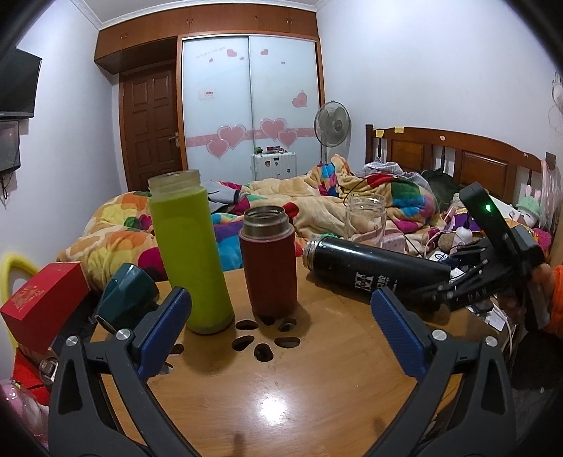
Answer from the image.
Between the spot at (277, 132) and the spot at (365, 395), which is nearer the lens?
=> spot at (365, 395)
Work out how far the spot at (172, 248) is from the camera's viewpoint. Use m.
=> 0.18
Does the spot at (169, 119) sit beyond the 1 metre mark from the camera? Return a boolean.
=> True
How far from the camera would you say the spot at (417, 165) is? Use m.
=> 1.20
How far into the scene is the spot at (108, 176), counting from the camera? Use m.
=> 1.86
